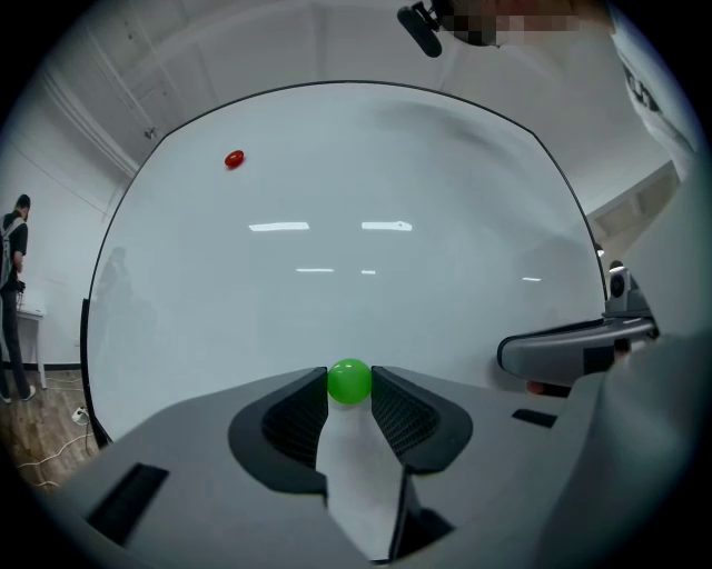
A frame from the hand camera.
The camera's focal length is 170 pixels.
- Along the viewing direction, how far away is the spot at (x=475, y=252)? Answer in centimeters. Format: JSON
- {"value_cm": 14.3}
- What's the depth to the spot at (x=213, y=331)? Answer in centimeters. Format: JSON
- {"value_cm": 12.5}
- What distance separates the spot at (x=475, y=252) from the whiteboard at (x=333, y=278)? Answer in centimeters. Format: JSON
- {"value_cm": 13.9}
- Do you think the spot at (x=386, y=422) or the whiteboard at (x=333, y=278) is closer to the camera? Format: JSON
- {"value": "spot at (x=386, y=422)"}
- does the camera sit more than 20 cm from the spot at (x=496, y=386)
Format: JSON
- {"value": false}
